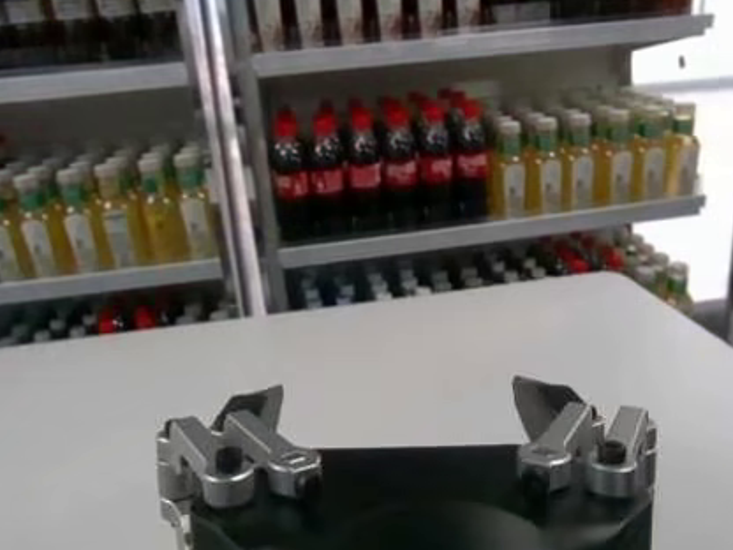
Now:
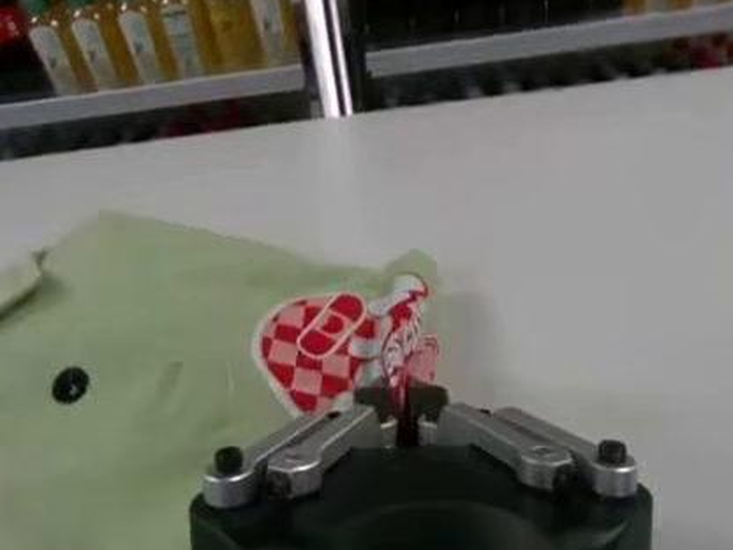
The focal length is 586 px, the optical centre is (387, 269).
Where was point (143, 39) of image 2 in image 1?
[84, 236]
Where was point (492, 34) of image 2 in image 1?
[384, 234]
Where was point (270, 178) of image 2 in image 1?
[166, 374]
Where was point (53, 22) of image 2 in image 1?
[5, 221]
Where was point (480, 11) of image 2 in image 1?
[373, 216]
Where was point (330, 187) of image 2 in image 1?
[211, 382]
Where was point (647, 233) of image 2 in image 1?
[427, 419]
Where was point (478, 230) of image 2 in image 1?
[311, 417]
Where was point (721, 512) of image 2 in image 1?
out of view
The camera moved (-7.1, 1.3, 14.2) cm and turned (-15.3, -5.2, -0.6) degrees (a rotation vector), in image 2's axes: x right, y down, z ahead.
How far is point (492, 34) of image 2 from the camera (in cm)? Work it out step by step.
Match in image 1: (384, 234)
Lens distortion: small
Corrected for the turn = (384, 234) rotated by (15.3, 5.2, 0.6) degrees = (440, 70)
Disparity in x = 440 - 492 = -52 px
Pixels from centre = 440 - 387 = 53 px
Depth = (focal length × move right - pixels from centre × move ahead) / disparity = (586 × (-7.1) - 53 × 14.2) / (-52) = (-4160.6 - 752.6) / (-52) = -4913.2 / (-52) = 94.5 cm
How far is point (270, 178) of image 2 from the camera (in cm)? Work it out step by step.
Match in image 1: (166, 374)
Lens distortion: small
Corrected for the turn = (166, 374) rotated by (15.3, 5.2, 0.6) degrees = (227, 213)
Disparity in x = 227 - 270 = -43 px
Pixels from centre = 227 - 387 = -160 px
Depth = (focal length × move right - pixels from centre × move ahead) / disparity = (586 × (-7.1) - (-160) × 14.2) / (-43) = (-4160.6 - (-2272)) / (-43) = -1888.6 / (-43) = 43.9 cm
